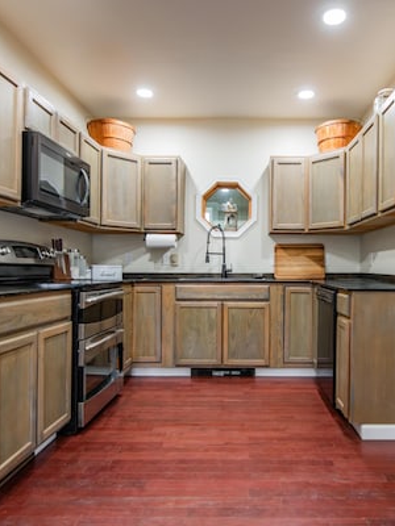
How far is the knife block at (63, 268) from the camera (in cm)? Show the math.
Edges: (62, 252), (62, 281)
Real size: about 22.5 cm
Size in pixels = 281 - 252 = 29 px
Focal length: about 350 px
Depth = focal length * real size / size in pixels = 350 * 22.5 / 29 = 271.6 cm
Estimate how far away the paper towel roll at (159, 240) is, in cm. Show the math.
Edges: (144, 240), (177, 241)
Real size: about 34.3 cm
Size in pixels = sqrt((177 - 144)^2 + (241 - 240)^2) = 33 px
Depth = focal length * real size / size in pixels = 350 * 34.3 / 33 = 363.8 cm
